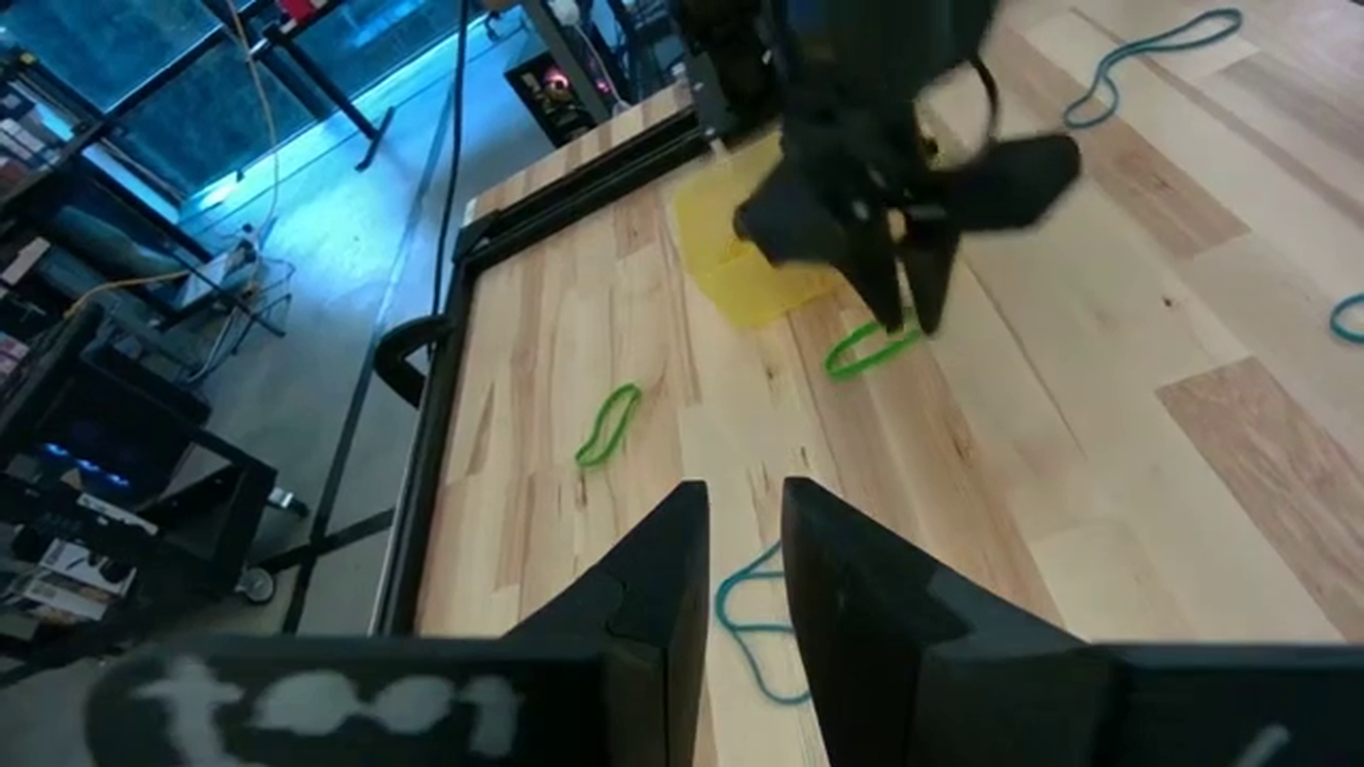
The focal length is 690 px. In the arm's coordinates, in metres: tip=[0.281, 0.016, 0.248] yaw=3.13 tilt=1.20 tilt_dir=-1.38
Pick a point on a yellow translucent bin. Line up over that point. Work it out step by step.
Yellow translucent bin: pixel (755, 290)
Going straight down, the gripper lands: below the image
Gap right in the image ≈ -0.059 m
Gap up in the image ≈ 0.335 m
Image right, in the arm's axes = (cos(yaw), sin(yaw)) = (cos(3.13), sin(3.13)) = (-1.000, 0.012)
Image up, in the arm's axes = (-sin(yaw), cos(yaw)) = (-0.012, -1.000)
Move = gap right * image right + gap up * image up = -0.059 * (-1.000, 0.012) + 0.335 * (-0.012, -1.000) = (0.055, -0.336) m
Target = tip + move = (0.281, 0.016) + (0.055, -0.336) = (0.336, -0.320) m
Distance to move = sqrt(0.055^2 + (-0.336)^2) = 0.340 m
Already lined up (within 0.02 m)? 0.340 >= 0.02, so no
